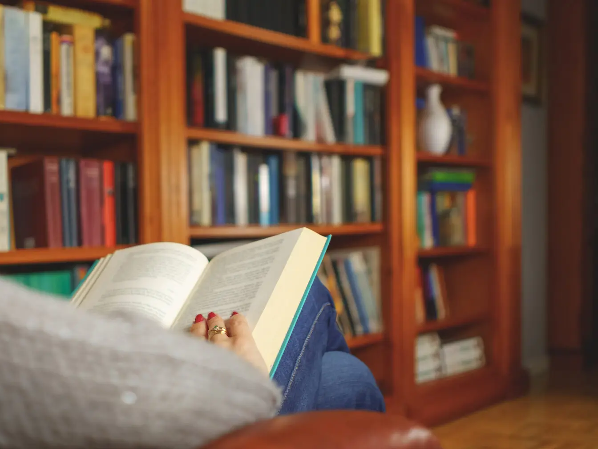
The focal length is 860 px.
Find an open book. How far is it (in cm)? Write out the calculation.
Location: (211, 285)
Edge pixels: (74, 293), (312, 283)
Size in the image = √((312 − 74)² + (293 − 283)²) = 238 px
True size ≈ 30.1 cm
Distance from the camera = focal length × true size / size in the image = 860 × 30.1 / 238 = 108.8 cm
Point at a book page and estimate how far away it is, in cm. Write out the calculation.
Location: (240, 279)
Edge pixels: (175, 325), (299, 234)
Size in the image = √((299 − 175)² + (325 − 234)²) = 154 px
True size ≈ 19.2 cm
Distance from the camera = focal length × true size / size in the image = 860 × 19.2 / 154 = 107.2 cm
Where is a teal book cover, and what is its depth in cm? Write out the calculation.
Location: (300, 308)
Edge pixels: (271, 377), (330, 236)
Size in the image = √((330 − 271)² + (377 − 236)²) = 153 px
True size ≈ 17.8 cm
Distance from the camera = focal length × true size / size in the image = 860 × 17.8 / 153 = 100.1 cm
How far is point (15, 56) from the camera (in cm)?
146.6
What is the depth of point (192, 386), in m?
0.778
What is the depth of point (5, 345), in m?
0.740
